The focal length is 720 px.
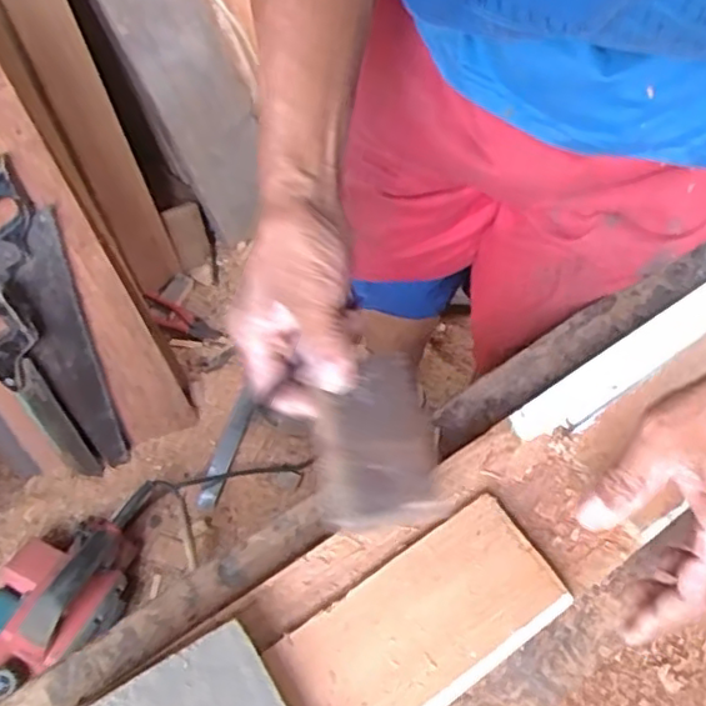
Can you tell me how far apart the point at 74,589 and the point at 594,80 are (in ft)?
2.468

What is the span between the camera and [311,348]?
419mm

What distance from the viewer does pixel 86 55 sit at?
3.512 ft

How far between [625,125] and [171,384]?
75.2 cm

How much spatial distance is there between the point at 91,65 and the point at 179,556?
0.739 metres

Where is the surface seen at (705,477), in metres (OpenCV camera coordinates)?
(0.169, 0.060, 0.344)

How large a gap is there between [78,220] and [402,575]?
63.9 cm

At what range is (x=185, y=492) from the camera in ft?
3.378

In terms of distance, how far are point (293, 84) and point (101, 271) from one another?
55.7cm

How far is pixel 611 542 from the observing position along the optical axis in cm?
40.6

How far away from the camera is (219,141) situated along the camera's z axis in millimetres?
1207

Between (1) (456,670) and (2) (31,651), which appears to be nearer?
(1) (456,670)

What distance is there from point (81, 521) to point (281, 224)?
737mm

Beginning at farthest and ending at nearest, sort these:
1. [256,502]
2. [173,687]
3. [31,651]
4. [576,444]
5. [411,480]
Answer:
[256,502] → [31,651] → [576,444] → [411,480] → [173,687]

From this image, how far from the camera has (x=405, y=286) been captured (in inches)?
31.21

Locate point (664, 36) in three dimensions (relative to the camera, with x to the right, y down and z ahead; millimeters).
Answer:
(139, -142, 320)

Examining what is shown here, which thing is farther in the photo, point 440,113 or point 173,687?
point 440,113

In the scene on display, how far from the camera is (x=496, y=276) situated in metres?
0.681

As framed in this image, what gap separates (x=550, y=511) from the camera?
1.372 feet

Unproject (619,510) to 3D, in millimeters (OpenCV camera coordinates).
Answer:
(134, 79, 361)

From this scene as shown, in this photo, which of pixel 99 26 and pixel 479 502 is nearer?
pixel 479 502

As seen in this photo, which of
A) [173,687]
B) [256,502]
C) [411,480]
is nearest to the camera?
[173,687]

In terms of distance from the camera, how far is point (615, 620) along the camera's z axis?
0.425 m
